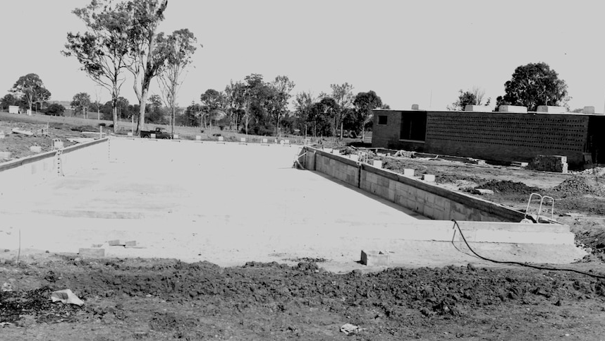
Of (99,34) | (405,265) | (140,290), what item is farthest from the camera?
(99,34)

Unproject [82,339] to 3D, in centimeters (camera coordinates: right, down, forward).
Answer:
(-227, 175, 565)

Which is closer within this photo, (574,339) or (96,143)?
(574,339)

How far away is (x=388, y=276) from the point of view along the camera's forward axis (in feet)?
27.0

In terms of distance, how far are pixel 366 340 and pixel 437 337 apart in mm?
813

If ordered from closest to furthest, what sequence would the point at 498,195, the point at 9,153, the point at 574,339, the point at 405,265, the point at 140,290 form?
the point at 574,339, the point at 140,290, the point at 405,265, the point at 498,195, the point at 9,153

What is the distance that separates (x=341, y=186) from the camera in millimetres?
23281

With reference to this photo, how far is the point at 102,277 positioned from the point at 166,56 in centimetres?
4213

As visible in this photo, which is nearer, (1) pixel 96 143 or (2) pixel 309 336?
(2) pixel 309 336

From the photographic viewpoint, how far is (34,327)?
233 inches

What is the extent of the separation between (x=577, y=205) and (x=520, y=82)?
163 feet

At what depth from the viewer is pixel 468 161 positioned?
108 ft

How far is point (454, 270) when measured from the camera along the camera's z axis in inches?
340

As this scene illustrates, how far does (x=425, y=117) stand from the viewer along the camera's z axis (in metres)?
42.6

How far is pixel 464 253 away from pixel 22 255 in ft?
26.0

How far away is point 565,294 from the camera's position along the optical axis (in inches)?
298

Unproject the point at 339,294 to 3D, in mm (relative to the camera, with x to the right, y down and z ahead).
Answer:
(503, 1675, 7418)

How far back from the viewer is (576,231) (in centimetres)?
1237

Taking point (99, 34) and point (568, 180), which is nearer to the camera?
point (568, 180)

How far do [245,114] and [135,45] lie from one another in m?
19.9

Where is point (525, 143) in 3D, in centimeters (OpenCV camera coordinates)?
(1315, -158, 3219)

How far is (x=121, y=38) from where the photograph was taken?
150 ft

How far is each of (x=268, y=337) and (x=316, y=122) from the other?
2219 inches
